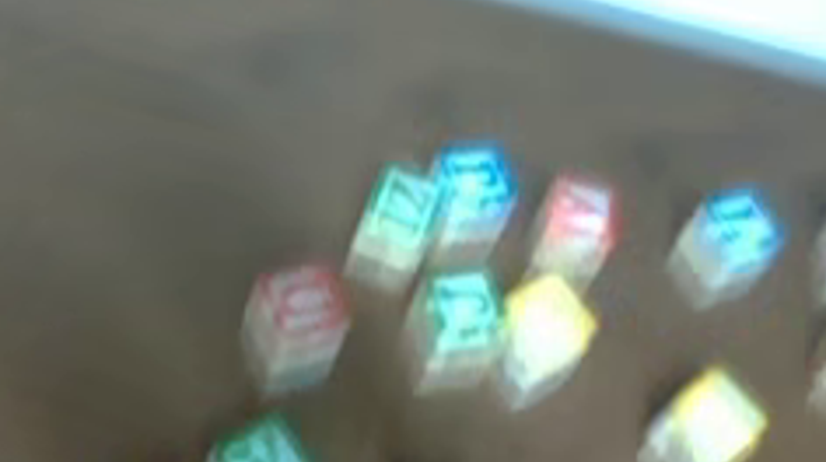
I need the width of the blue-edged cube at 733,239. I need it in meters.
Around 0.054 m
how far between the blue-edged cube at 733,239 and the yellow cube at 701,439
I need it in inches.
Around 4.2 in
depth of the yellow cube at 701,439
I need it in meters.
Around 0.446 m
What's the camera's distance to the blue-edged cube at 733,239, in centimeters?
Around 51.1 cm
